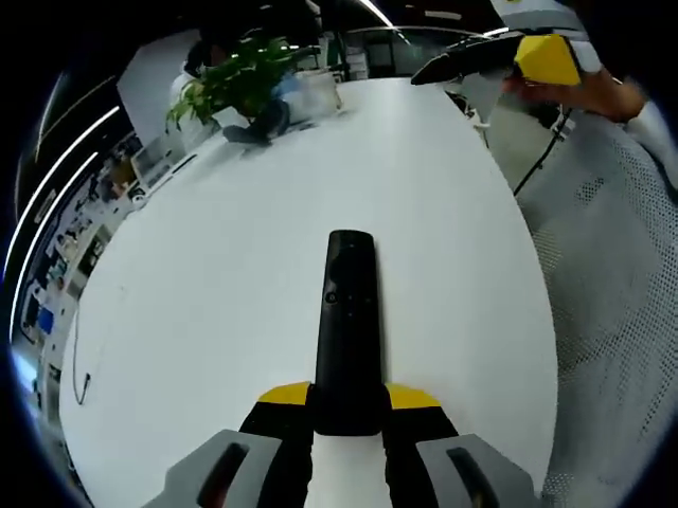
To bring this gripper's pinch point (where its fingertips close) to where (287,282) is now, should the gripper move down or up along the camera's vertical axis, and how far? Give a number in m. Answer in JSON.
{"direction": "up", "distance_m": 0.042}

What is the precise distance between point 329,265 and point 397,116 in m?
0.44

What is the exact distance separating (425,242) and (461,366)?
109 millimetres

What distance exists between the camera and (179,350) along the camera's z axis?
6.60 inches

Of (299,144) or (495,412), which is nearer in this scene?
(495,412)

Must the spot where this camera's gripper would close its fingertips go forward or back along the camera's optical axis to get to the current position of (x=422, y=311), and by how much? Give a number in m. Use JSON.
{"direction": "forward", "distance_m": 0.031}

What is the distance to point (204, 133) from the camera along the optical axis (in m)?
0.93

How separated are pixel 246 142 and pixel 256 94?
0.508 feet

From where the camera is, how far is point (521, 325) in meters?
0.13

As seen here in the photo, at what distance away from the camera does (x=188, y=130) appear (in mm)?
1495

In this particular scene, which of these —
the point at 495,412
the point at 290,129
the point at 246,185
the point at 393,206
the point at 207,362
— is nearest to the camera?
the point at 495,412

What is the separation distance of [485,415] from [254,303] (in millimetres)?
201

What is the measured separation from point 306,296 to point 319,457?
12.4cm

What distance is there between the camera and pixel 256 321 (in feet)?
0.57

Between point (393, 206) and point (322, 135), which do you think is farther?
point (322, 135)

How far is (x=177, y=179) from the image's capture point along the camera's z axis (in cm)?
50.4

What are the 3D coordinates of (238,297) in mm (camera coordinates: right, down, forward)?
(-105, 24, 192)

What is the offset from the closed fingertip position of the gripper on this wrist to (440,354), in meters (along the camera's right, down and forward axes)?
(0.062, 0.005, 0.011)

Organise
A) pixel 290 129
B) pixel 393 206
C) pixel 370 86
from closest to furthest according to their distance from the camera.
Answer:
pixel 393 206, pixel 290 129, pixel 370 86

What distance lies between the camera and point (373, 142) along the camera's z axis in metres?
0.33

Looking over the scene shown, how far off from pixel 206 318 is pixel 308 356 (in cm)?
11.9

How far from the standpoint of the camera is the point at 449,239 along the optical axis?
0.615 ft

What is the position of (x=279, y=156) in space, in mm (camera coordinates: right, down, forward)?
(-135, -219, 367)

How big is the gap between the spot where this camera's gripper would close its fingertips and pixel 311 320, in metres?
0.05

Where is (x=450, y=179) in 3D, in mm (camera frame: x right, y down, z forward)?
(123, -114, 239)

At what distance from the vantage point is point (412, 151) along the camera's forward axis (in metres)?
0.29
